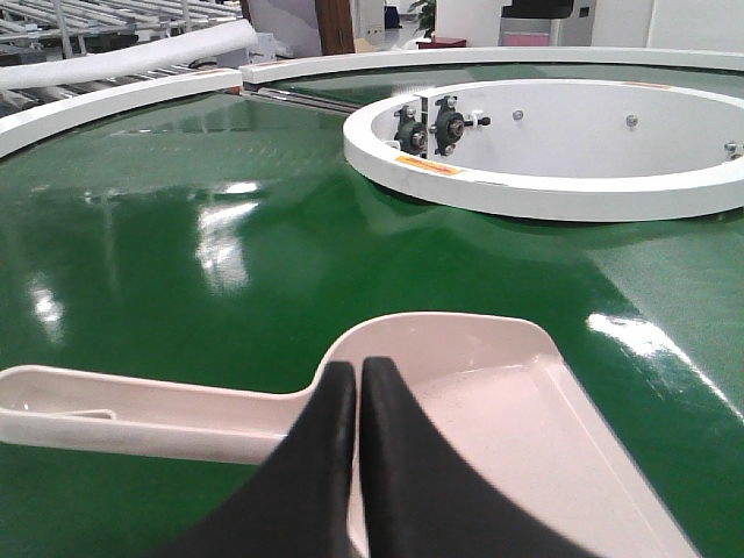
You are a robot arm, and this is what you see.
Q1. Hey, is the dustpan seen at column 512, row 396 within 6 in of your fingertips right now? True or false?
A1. False

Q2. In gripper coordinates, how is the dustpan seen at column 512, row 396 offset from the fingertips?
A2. Right: 3.7 in, down: 5.1 in, forward: 7.1 in

